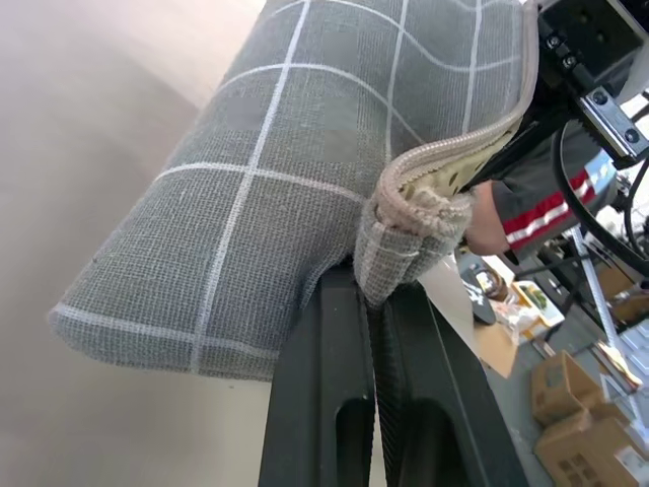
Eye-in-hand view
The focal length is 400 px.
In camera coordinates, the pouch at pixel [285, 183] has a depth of 98 mm.
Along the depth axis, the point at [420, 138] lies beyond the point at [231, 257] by 48 mm.
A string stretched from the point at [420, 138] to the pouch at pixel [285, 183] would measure 59 mm.
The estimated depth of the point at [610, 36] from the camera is 157 mm.
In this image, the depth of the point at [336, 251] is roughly 93 mm.
